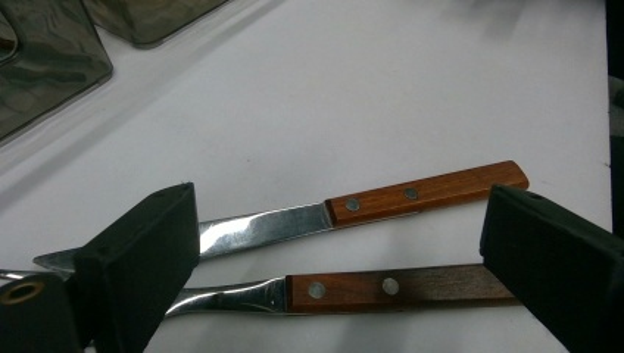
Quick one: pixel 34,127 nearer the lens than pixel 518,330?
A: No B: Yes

A

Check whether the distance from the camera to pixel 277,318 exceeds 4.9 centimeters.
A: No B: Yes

B

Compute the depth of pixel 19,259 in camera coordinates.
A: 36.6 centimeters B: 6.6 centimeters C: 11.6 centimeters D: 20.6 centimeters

C

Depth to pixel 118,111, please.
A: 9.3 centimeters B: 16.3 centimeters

B

